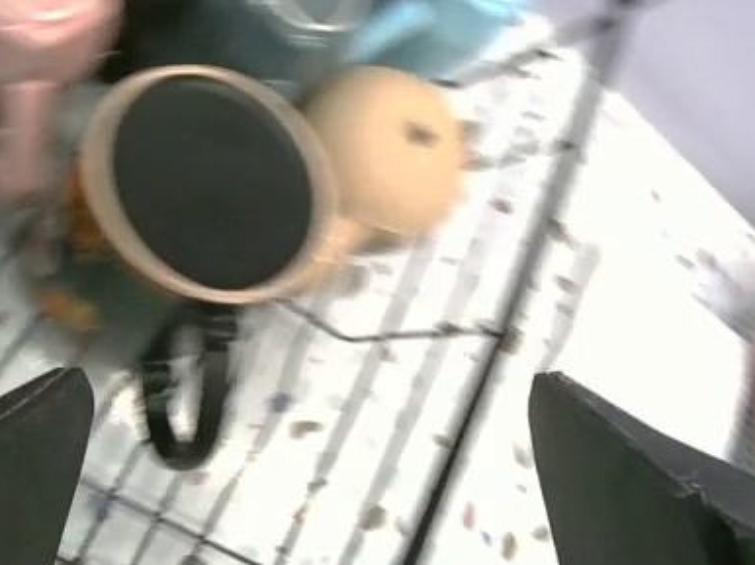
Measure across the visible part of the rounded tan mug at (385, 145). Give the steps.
Actual size ≈ 8.9 cm
Edge pixels: (385, 69), (387, 245)
Size in the image = √((387 − 385)² + (245 − 69)²) = 176 px
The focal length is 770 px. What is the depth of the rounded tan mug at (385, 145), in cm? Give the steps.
Distance from the camera = focal length × actual size ÷ size in the image = 770 × 8.9 ÷ 176 = 38.9 cm
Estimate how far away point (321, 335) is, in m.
0.466
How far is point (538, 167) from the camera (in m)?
0.585
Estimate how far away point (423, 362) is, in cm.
50.2
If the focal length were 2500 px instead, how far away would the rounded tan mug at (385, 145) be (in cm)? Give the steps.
Distance from the camera = focal length × actual size ÷ size in the image = 2500 × 8.9 ÷ 176 = 126.4 cm
